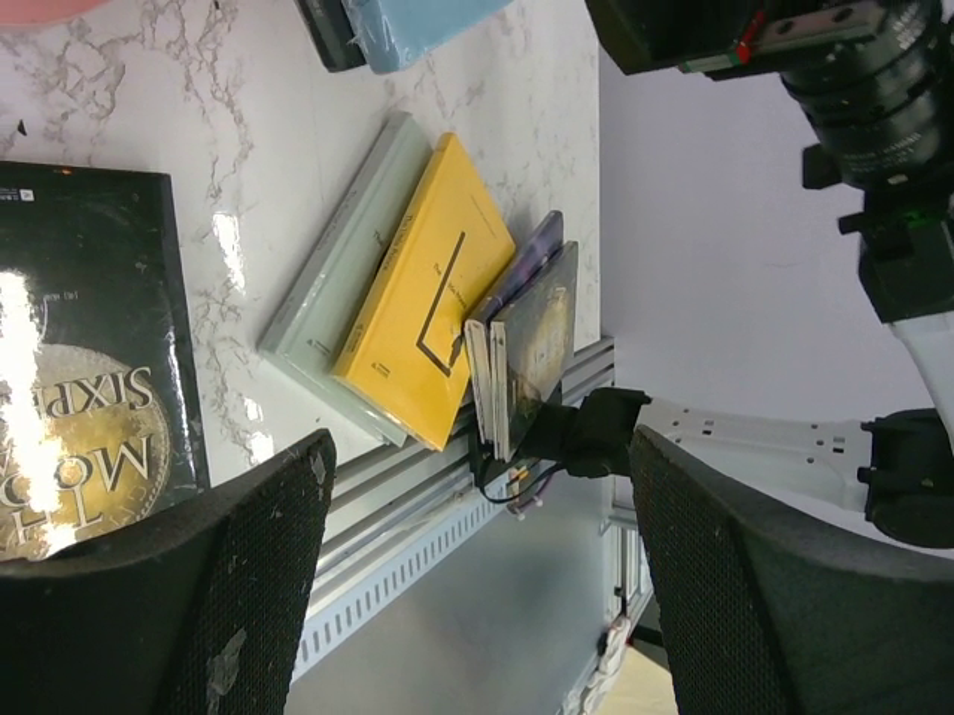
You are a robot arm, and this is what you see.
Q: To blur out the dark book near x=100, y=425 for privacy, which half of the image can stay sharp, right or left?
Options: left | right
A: right
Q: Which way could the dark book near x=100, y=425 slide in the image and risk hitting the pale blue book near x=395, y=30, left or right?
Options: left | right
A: right
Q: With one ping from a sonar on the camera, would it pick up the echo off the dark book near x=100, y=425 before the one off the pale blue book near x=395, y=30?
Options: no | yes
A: no
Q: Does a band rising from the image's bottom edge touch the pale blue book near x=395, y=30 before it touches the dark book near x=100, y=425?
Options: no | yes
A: no
